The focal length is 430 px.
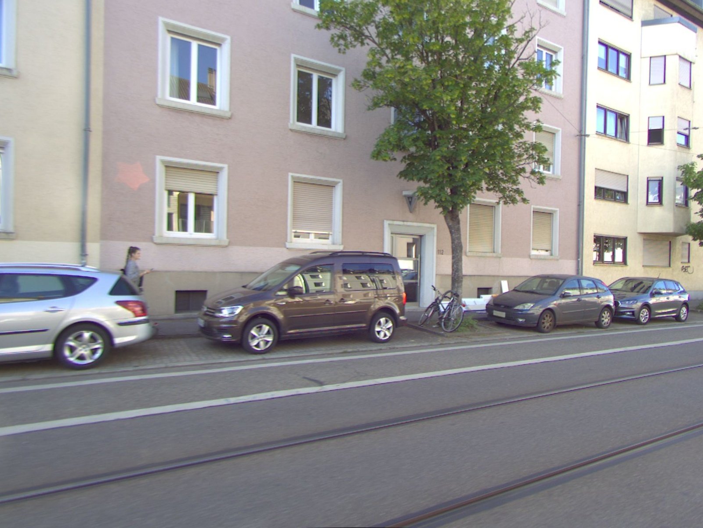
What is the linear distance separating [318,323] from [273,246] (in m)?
3.99

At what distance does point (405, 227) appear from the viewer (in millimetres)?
13939

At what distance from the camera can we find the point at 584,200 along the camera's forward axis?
60.1 feet

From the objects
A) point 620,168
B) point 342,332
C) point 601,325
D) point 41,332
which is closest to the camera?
point 41,332

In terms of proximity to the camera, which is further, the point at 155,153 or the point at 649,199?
the point at 649,199

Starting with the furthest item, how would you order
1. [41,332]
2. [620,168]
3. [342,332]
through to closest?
[620,168]
[342,332]
[41,332]

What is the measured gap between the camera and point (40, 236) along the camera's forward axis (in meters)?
9.29

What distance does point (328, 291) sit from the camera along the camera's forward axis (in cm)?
851

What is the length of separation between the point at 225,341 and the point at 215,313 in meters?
0.89

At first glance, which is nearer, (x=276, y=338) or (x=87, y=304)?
(x=87, y=304)

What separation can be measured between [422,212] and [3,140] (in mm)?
10808

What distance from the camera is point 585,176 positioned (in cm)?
1835

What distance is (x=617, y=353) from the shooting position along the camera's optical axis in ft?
25.4

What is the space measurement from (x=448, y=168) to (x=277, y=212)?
463cm

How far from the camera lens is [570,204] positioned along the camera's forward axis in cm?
1793

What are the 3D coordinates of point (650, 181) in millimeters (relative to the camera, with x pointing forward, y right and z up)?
(20050, 14040, 3732)

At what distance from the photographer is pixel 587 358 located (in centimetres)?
726

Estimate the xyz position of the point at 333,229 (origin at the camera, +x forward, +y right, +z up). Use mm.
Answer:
(12722, -532, 957)

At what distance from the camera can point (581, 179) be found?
18.2m

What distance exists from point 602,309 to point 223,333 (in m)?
10.9

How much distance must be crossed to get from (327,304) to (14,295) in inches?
205

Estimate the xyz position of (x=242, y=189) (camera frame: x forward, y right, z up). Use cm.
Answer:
(1134, -283, 186)
